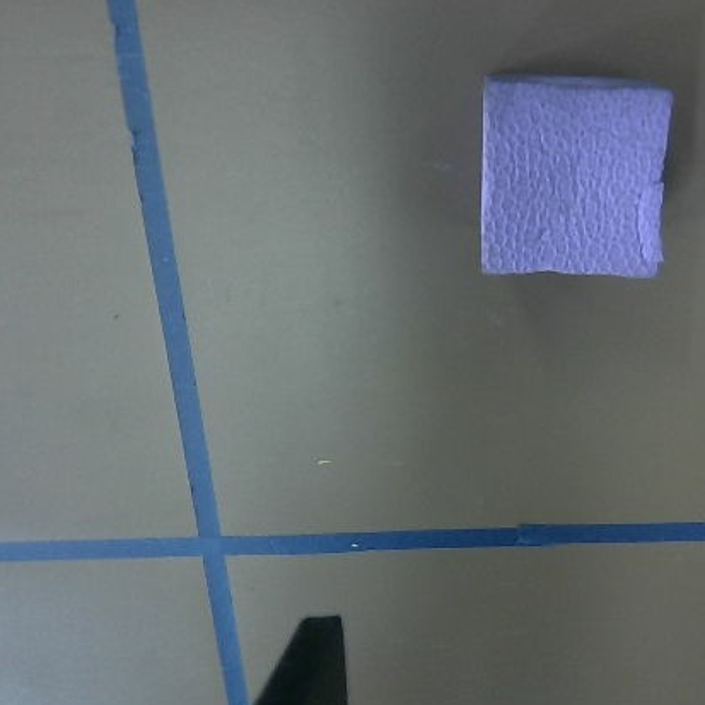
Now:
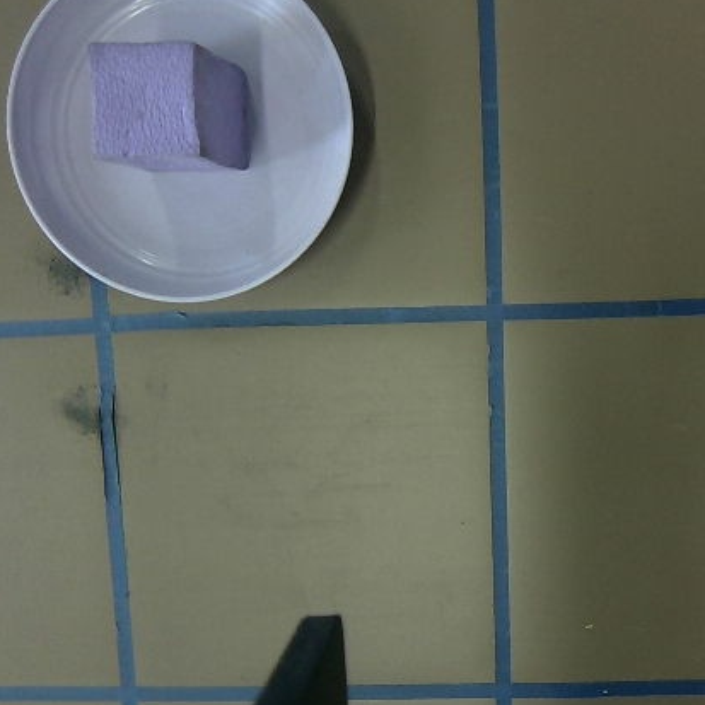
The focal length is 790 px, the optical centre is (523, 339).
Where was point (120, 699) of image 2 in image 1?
out of view
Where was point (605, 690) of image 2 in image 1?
[355, 543]
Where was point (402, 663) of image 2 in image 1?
[62, 514]
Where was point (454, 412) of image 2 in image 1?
[74, 141]
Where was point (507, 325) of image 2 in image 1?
out of view
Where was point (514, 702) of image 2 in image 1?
[230, 560]
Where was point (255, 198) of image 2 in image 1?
out of view
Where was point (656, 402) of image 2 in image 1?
[402, 123]
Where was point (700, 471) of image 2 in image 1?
[477, 237]
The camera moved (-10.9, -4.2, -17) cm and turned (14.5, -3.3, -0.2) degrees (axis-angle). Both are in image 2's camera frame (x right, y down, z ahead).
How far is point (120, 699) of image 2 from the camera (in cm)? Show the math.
Match in image 1: out of view, so can't triangulate
Depth ≈ 50.7 cm
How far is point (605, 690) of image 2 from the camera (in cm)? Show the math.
Match in image 1: (355, 543)
Lens distortion: small
Corrected for the turn = (355, 543) rotated by (-14.5, 3.3, 0.2) degrees = (386, 772)
Shift in x = 386 − 605 = -219 px
Pixels from centre = 386 − 523 = -137 px
Depth = (focal length × move right − pixels from centre × move ahead) ÷ shift = (790 × (-10.9) − (-137) × (-17)) ÷ (-219) = (-8611 − 2329) ÷ (-219) = -10940 ÷ (-219) = 50.0 cm
